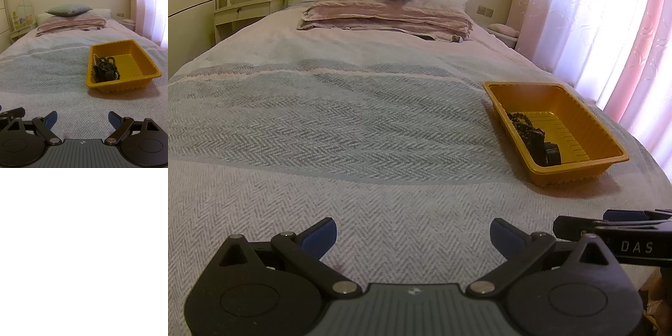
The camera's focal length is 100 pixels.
**Question:** the yellow plastic tray near (146, 63) vs the grey pillow near (69, 10), which is further away
A. the grey pillow
B. the yellow plastic tray
**Answer:** A.

**Question:** Find the distance between the small dressing table near (21, 28) and the camera.
A. 1.407m
B. 3.549m
C. 2.235m
D. 5.637m
**Answer:** A.

**Question:** Checking: how far is the spot at pixel (154, 125) from my camera right now?
A. 0.064m
B. 0.237m
C. 0.124m
D. 0.453m
**Answer:** A.

**Question:** the depth at the spot at pixel (148, 121)?
A. 0.313m
B. 0.150m
C. 0.035m
D. 0.072m
**Answer:** D.

**Question:** Quick one: depth of the spot at pixel (41, 84)?
A. 0.833m
B. 0.503m
C. 1.379m
D. 0.304m
**Answer:** D.

**Question:** What's the z-distance of the spot at pixel (47, 138) from the camera?
A. 0.014m
B. 0.055m
C. 0.028m
**Answer:** B.

